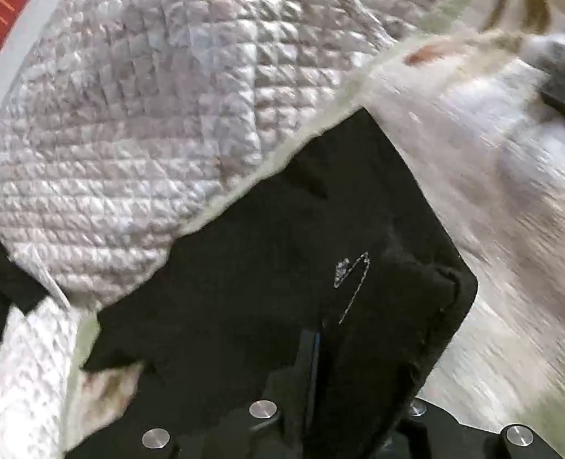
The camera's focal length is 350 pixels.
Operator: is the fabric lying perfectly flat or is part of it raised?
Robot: part of it is bunched up and raised
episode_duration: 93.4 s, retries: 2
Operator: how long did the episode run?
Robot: The episode ran for 93.4 s.
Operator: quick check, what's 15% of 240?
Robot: 36
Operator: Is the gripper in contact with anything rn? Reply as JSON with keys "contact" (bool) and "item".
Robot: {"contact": true, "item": "black fabric"}
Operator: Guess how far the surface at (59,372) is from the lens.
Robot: about 54.4 cm
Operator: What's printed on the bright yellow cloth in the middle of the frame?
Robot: The cloth in the middle is black, not yellow, and it just has a small light-coloured mark on it.
